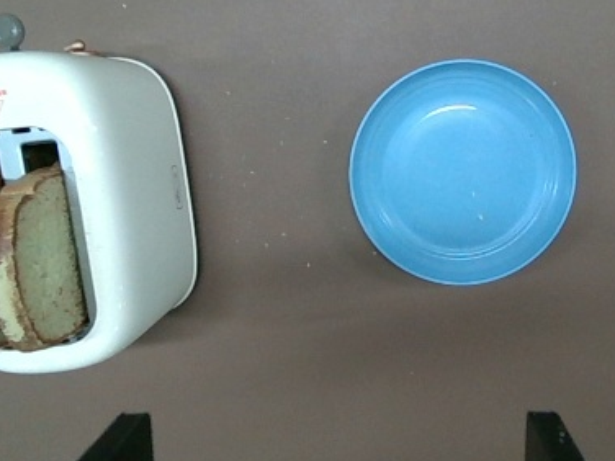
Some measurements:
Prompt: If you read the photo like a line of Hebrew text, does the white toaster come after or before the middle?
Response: after

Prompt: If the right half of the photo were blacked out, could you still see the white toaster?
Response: yes

